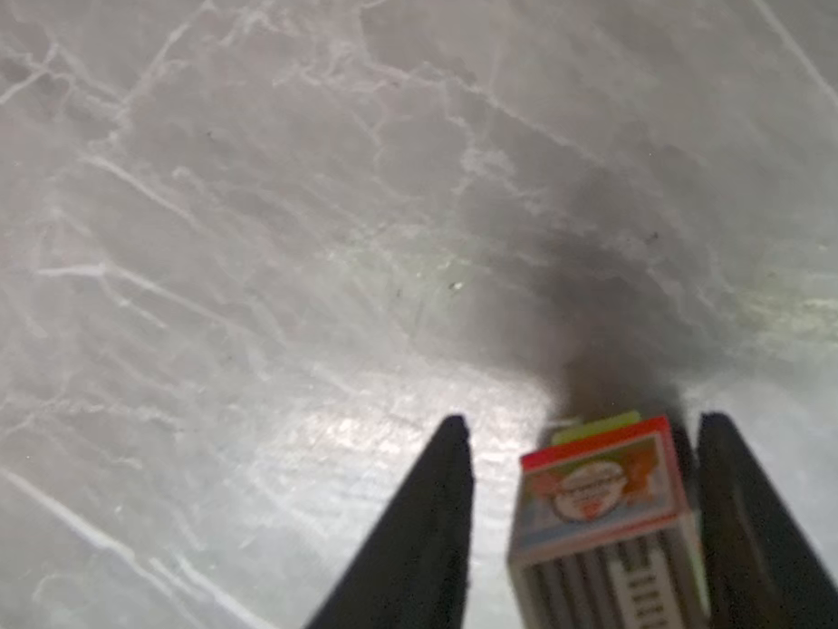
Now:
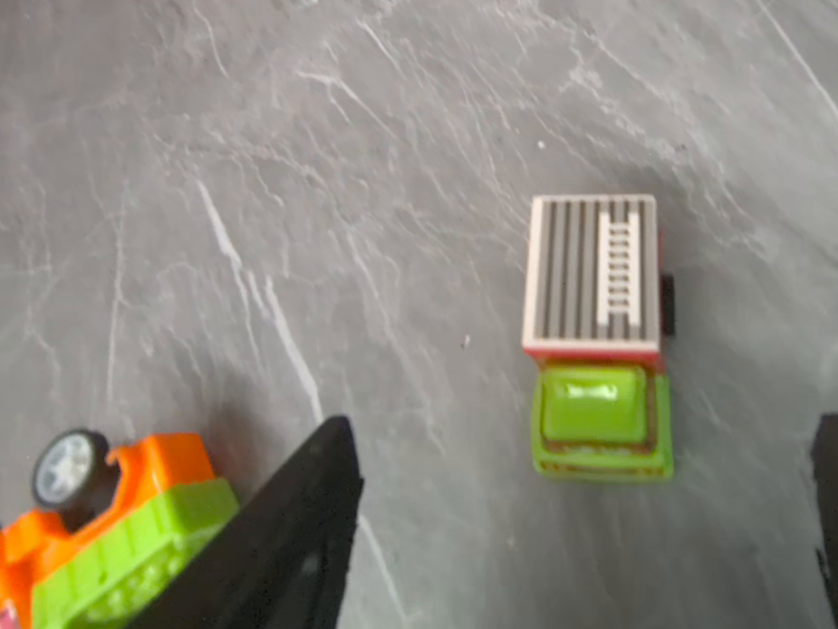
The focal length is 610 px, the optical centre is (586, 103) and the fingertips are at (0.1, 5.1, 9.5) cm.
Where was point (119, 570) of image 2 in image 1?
out of view
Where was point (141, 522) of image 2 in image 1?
out of view
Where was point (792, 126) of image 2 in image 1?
[796, 163]
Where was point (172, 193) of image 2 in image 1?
out of view
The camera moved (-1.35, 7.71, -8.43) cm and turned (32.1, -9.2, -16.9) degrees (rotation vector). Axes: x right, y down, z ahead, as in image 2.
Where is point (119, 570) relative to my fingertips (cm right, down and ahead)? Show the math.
Match in image 1: out of view, so can't triangulate
Depth ≈ 11.5 cm
Right of the camera ≈ -8.8 cm
Down from the camera ≈ 8.2 cm
Offset = (right, down, depth) - fingertips = (-8.8, 8.2, 11.5) - (0.1, 5.1, 9.5) = (-8.9, 3.1, 2.0) cm
Between the fingers? no
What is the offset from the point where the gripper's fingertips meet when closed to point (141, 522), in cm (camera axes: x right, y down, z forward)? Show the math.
Match in image 1: out of view, so can't triangulate
Depth ≈ 11.9 cm
Right of the camera ≈ -8.7 cm
Down from the camera ≈ 7.7 cm
Offset = (right, down, depth) - fingertips = (-8.7, 7.7, 11.9) - (0.1, 5.1, 9.5) = (-8.8, 2.6, 2.4) cm
Between the fingers? no
